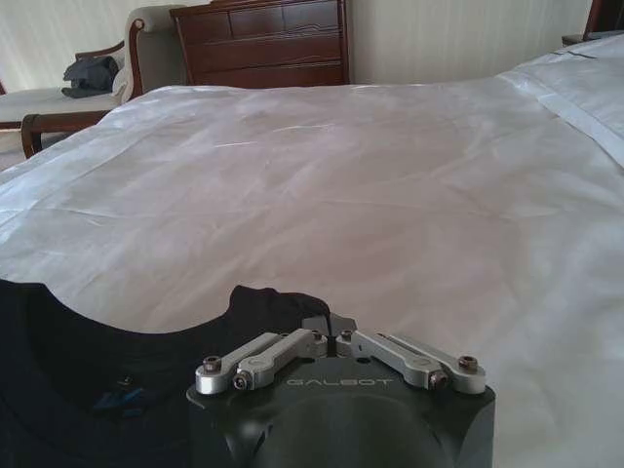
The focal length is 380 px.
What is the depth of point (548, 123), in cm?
68.6
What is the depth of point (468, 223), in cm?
43.9
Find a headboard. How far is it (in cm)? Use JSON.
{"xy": [239, 43], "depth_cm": 252.6}
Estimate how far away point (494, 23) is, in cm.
261.7
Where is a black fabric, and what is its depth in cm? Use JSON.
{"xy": [90, 73], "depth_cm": 277.4}
